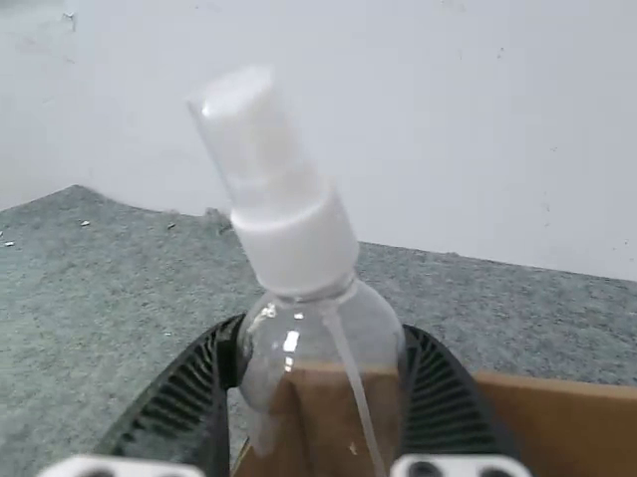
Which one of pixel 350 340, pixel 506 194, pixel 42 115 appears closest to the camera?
pixel 350 340

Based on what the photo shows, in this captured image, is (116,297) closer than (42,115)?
Yes

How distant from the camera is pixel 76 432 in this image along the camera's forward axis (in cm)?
21.4

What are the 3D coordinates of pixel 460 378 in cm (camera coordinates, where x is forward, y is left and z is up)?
(9.8, -3.1, -3.1)

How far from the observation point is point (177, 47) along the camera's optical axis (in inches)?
14.12

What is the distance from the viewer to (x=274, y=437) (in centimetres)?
11.6

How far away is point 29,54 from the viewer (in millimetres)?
468

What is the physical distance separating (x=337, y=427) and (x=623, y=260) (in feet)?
0.76

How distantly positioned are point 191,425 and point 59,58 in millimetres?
473

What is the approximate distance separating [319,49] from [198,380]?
0.25 metres

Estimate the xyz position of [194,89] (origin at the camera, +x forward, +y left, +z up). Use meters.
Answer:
(0.370, 0.101, 0.122)

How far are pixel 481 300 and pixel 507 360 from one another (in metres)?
0.05

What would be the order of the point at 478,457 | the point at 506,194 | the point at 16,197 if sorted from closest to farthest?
the point at 478,457, the point at 506,194, the point at 16,197

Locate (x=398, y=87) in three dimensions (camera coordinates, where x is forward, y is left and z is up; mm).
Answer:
(282, -50, 95)

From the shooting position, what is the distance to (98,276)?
0.36m

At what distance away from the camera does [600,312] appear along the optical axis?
0.24 m

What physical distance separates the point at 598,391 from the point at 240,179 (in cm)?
11.8

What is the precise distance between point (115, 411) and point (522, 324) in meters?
0.21

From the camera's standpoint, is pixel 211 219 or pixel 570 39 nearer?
pixel 570 39

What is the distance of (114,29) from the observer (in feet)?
1.27

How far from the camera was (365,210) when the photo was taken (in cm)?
33.7

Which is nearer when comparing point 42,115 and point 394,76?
point 394,76

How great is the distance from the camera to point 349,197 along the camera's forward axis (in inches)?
13.36
